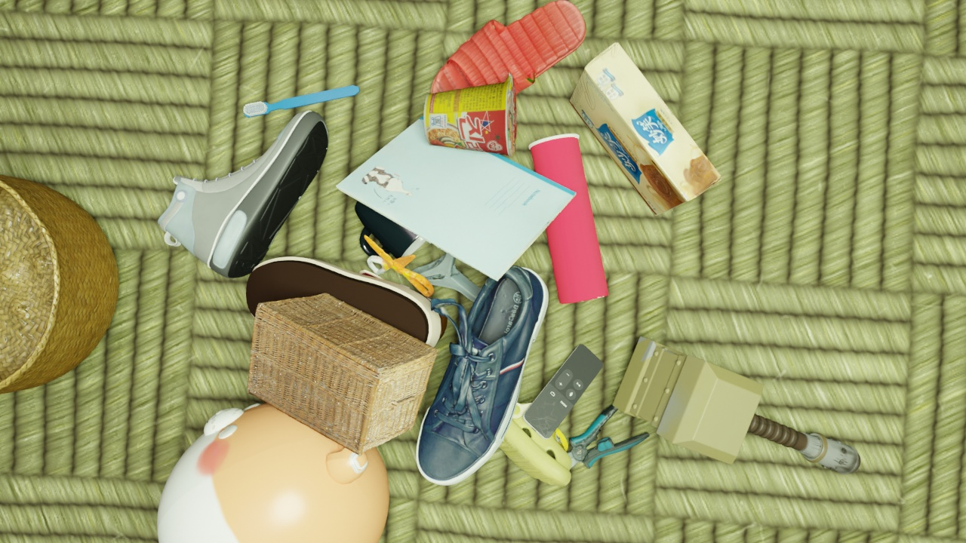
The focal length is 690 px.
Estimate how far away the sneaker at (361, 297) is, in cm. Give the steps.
Edges: (246, 288), (444, 323)
Actual size across the line of sight ~ 27.4 cm
Size in pixels = sqrt((444 - 246)**2 + (323 - 288)**2) = 201 px
Depth = focal length * actual size / size in pixels = 690 * 27.4 / 201 = 94.1 cm
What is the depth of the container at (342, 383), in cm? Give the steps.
Edges: (253, 327), (419, 410)
Actual size across the line of sight ~ 21.7 cm
Size in pixels = sqrt((419 - 253)**2 + (410 - 327)**2) = 186 px
Depth = focal length * actual size / size in pixels = 690 * 21.7 / 186 = 80.5 cm
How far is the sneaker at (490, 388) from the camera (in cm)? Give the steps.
Edges: (487, 279), (467, 477)
Actual size across the line of sight ~ 24.3 cm
Size in pixels = sqrt((487 - 467)**2 + (477 - 279)**2) = 199 px
Depth = focal length * actual size / size in pixels = 690 * 24.3 / 199 = 84.3 cm
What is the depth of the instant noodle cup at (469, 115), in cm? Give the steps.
Edges: (423, 116), (516, 116)
Actual size across the line of sight ~ 12.2 cm
Size in pixels = 516 - 423 = 93 px
Depth = focal length * actual size / size in pixels = 690 * 12.2 / 93 = 90.5 cm
